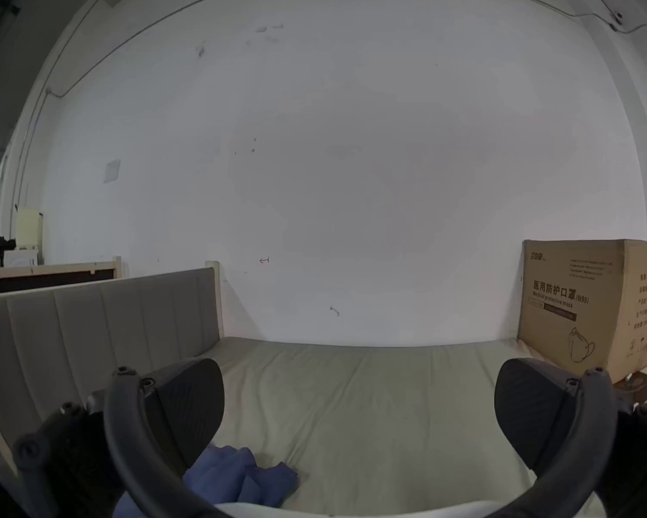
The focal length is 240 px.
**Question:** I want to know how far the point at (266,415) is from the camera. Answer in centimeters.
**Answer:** 57.8 cm from the camera.

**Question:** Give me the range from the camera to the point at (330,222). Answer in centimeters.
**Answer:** About 107.0 cm.

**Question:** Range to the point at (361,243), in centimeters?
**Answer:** Close to 105.2 cm.

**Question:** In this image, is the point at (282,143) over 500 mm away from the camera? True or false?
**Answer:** true

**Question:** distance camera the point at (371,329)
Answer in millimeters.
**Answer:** The depth is 1062 mm.

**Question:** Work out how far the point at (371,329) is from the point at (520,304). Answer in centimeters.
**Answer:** The distance is about 76.4 cm.

